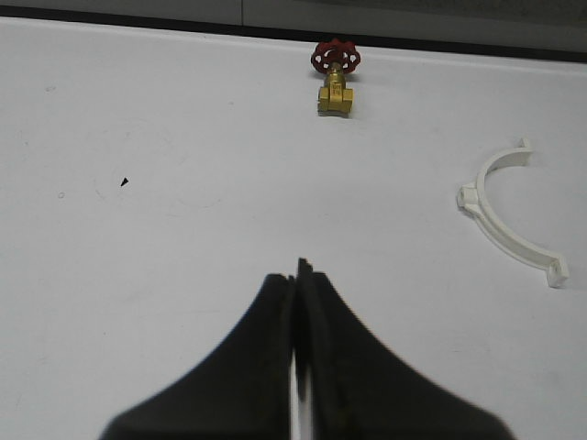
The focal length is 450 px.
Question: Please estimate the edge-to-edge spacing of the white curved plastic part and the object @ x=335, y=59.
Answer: approximately 5.2 inches

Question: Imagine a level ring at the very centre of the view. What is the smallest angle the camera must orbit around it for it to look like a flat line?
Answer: approximately 56°

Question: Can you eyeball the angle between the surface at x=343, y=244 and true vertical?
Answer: approximately 90°

